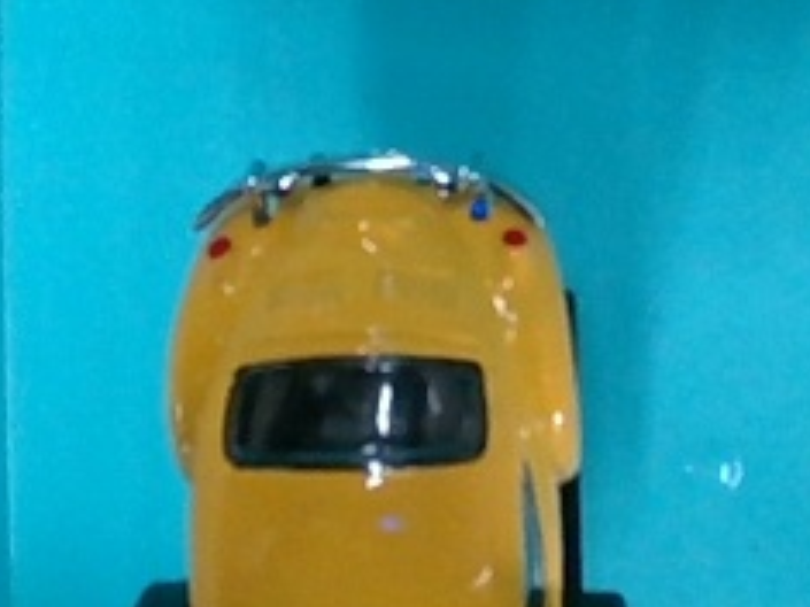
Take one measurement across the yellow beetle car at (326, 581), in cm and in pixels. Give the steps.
Real size: about 4.0 cm
Edges: (191, 581), (566, 581)
Apparent size = 566 - 191 = 375 px
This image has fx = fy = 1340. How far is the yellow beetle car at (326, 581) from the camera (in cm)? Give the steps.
Depth = focal length * real size / apparent size = 1340 * 4.0 / 375 = 14.3 cm
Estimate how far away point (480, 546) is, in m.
0.136
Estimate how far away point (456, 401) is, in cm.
13.6
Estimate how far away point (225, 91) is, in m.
0.247
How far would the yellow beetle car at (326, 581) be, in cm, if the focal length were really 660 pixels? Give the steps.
Depth = focal length * real size / apparent size = 660 * 4.0 / 375 = 7.0 cm
